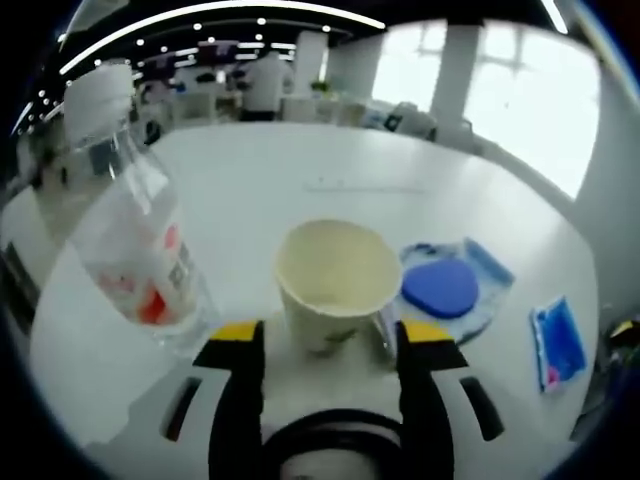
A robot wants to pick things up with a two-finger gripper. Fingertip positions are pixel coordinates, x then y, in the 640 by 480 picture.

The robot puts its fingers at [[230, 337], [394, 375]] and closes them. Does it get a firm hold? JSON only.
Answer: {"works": false, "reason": "slips"}

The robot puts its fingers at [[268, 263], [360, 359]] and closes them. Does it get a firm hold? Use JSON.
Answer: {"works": true}

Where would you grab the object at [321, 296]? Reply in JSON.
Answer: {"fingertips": [[265, 276], [395, 310]]}

